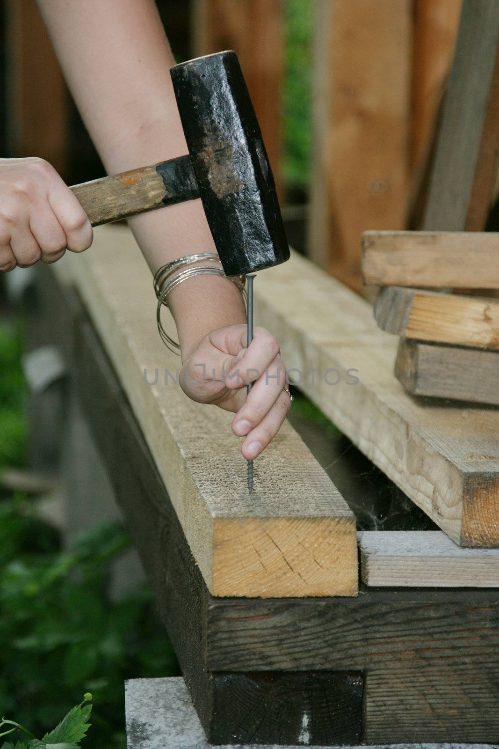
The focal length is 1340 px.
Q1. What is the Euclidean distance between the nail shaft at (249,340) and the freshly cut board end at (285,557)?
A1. About 15.5 cm.

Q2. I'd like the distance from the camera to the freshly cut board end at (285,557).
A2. About 90.5 cm.

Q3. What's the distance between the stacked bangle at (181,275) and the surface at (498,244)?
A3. About 26.4 cm.

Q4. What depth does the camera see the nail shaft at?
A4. About 94.5 cm.

